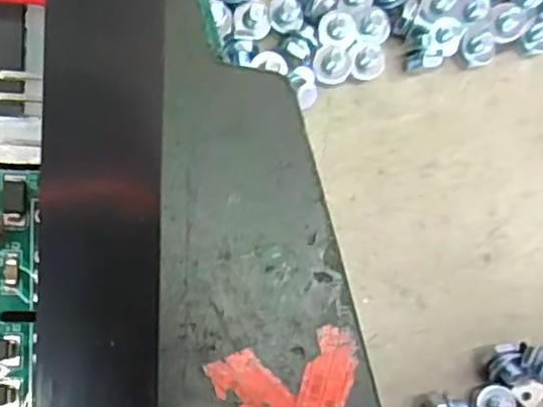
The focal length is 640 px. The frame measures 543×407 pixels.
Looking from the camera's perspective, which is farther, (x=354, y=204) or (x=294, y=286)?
(x=354, y=204)

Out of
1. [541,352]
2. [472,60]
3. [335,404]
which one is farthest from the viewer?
[472,60]

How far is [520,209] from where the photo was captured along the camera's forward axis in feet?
1.235

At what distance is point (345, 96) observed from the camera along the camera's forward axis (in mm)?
359

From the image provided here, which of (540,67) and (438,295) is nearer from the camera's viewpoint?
(438,295)

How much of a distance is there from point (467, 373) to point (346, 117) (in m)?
0.147

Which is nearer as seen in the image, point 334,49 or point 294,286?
point 294,286

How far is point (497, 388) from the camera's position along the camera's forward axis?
0.339 meters

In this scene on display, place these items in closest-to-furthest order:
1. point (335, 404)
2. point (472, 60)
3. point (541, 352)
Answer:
point (335, 404) → point (541, 352) → point (472, 60)

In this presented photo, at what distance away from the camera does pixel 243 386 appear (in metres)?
0.227

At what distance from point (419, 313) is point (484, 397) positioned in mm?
53

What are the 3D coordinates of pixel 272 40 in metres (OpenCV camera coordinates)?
(-0.002, -0.080, 0.345)

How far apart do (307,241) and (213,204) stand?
38 mm

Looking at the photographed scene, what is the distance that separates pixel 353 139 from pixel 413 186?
0.040m

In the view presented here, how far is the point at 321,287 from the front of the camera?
0.796 ft

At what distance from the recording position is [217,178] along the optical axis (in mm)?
236

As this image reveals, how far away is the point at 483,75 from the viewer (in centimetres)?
38.7

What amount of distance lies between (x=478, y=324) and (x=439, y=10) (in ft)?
0.540

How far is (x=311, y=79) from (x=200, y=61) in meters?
0.113

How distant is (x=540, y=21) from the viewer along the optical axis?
388 millimetres

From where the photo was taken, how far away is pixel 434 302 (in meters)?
0.350

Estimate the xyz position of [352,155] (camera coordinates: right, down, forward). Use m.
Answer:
(0.040, -0.023, 0.354)

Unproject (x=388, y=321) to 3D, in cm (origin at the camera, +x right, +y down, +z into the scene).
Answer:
(5.9, 6.2, 34.2)
